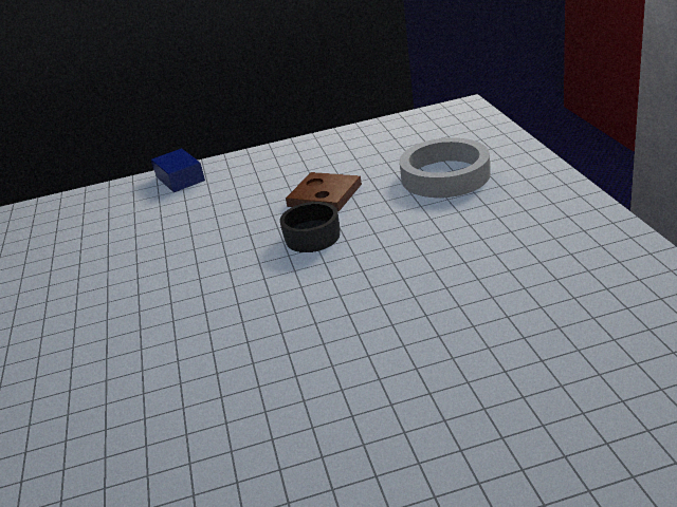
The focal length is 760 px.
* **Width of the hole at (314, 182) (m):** 0.02
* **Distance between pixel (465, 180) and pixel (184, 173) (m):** 0.33
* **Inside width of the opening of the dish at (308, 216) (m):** 0.05
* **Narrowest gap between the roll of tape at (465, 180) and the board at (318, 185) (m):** 0.04
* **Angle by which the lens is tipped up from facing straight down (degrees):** 58
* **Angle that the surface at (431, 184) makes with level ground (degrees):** 90
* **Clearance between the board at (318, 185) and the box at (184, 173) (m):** 0.13
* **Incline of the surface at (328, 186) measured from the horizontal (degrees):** 3
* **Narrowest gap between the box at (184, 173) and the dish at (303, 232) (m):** 0.18
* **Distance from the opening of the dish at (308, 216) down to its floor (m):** 0.02
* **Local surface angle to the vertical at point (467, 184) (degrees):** 0
